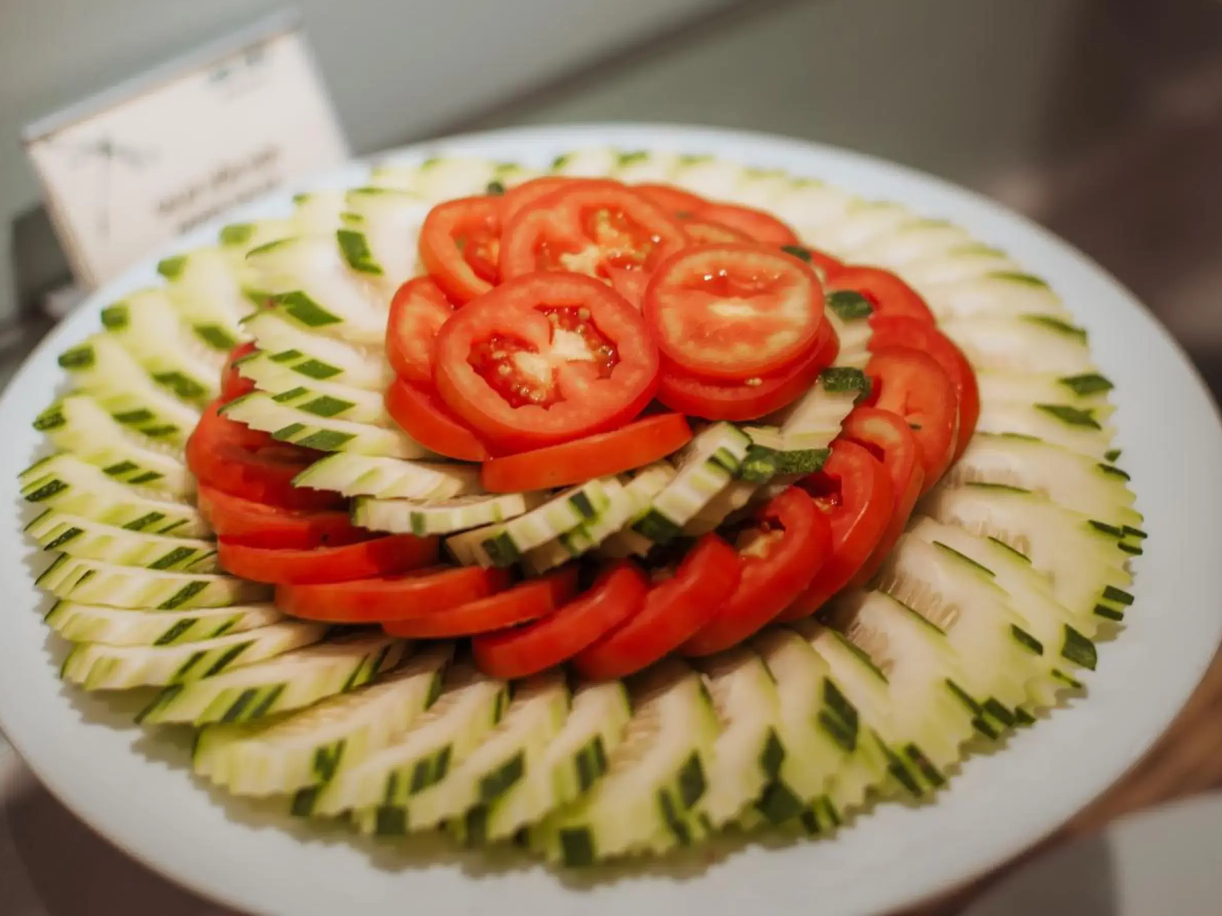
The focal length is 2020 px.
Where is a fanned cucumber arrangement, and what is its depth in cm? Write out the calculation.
Pixel: (562, 730)
Edge pixels: (27, 523), (1128, 569)
Size in the image = √((1128 - 27)² + (569 - 523)²) = 1102 px
True size ≈ 27.7 cm
Depth = focal length × true size / size in the image = 2020 × 27.7 / 1102 = 50.8 cm
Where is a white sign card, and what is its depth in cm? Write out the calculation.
Pixel: (183, 147)
Edge pixels: (52, 214), (318, 77)
Size in the image = √((318 - 52)² + (214 - 77)²) = 299 px
True size ≈ 9.4 cm
Depth = focal length × true size / size in the image = 2020 × 9.4 / 299 = 63.5 cm
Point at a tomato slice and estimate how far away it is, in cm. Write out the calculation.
Pixel: (391, 594)
Edge pixels: (275, 606), (507, 582)
Size in the image = √((507 - 275)² + (606 - 582)²) = 233 px
True size ≈ 5.7 cm
Depth = focal length × true size / size in the image = 2020 × 5.7 / 233 = 49.4 cm
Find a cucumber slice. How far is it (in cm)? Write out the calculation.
Pixel: (278, 682)
Edge pixels: (137, 719), (409, 649)
Size in the image = √((409 - 137)² + (719 - 649)²) = 281 px
True size ≈ 6.8 cm
Depth = focal length × true size / size in the image = 2020 × 6.8 / 281 = 48.9 cm
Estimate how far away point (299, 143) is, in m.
0.66
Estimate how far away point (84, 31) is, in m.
0.62
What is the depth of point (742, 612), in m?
0.49
